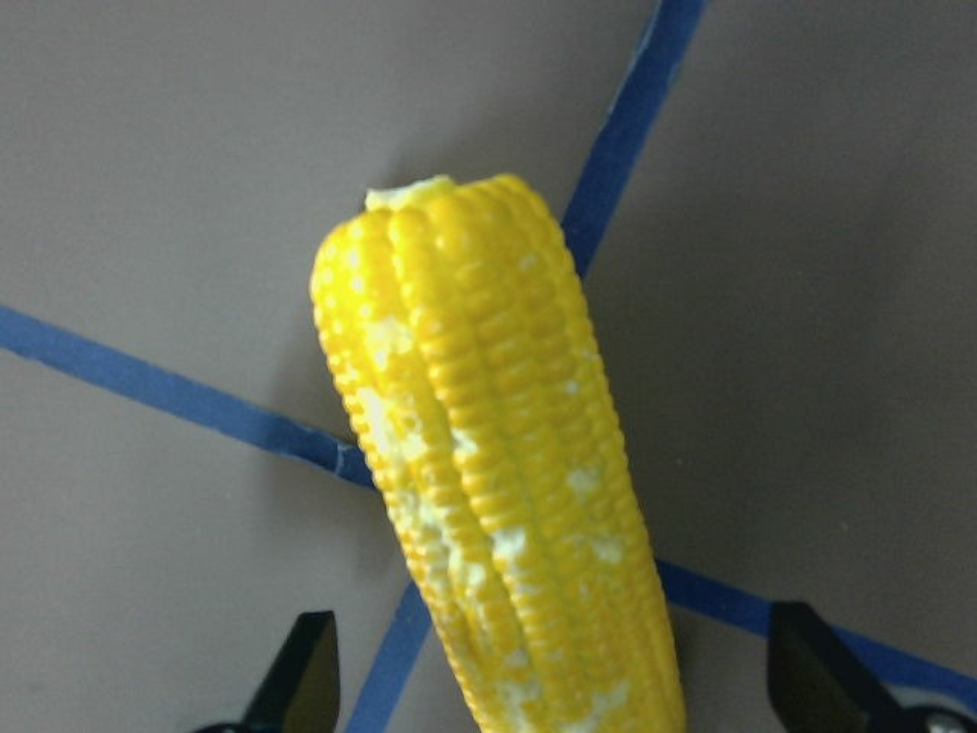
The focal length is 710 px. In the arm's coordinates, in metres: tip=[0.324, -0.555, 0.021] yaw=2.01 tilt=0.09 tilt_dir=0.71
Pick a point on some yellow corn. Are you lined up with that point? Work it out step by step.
Yellow corn: pixel (455, 332)
Spot straight below the gripper: (547, 623)
Error right in the image ≈ -0.018 m
Error up in the image ≈ 0.072 m
Image right, in the arm's axes = (cos(yaw), sin(yaw)) = (cos(2.01), sin(2.01)) = (-0.425, 0.905)
Image up, in the arm's axes = (-sin(yaw), cos(yaw)) = (-0.905, -0.425)
Move = error right * image right + error up * image up = -0.018 * (-0.425, 0.905) + 0.072 * (-0.905, -0.425) = (-0.058, -0.047) m
New position = tip + move = (0.324, -0.555) + (-0.058, -0.047) = (0.266, -0.602) m
Distance to move = sqrt((-0.058)^2 + (-0.047)^2) = 0.075 m
Lined up (within 0.02 m)? 0.075 >= 0.02, so no
